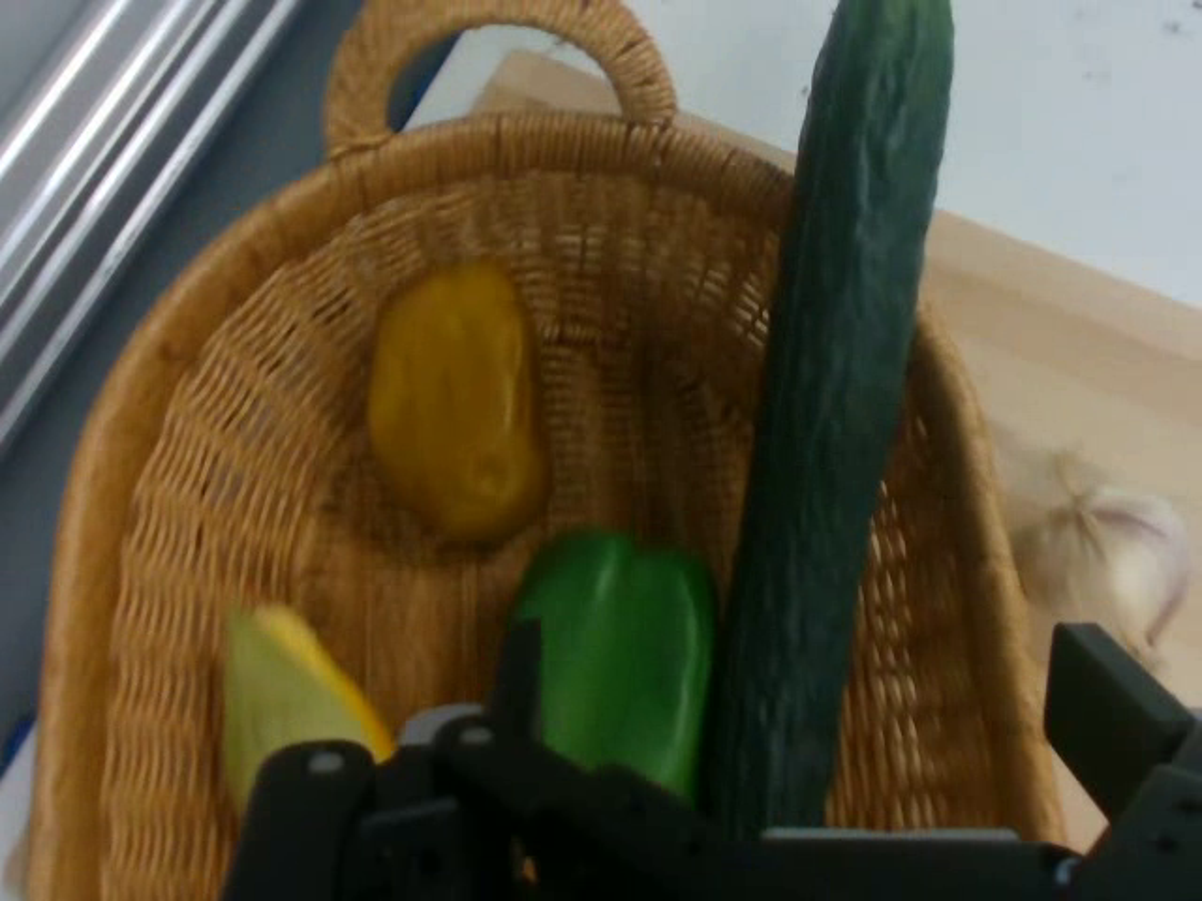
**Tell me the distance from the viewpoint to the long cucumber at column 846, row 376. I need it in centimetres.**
It's 29.5 cm away.

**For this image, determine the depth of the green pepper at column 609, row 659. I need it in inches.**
I'd say 12.2 in.

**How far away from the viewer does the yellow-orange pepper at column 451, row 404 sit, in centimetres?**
Close to 34.9 cm.

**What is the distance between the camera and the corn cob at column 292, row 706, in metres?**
Estimated at 0.323 m.

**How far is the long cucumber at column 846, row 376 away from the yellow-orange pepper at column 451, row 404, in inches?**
4.8 in

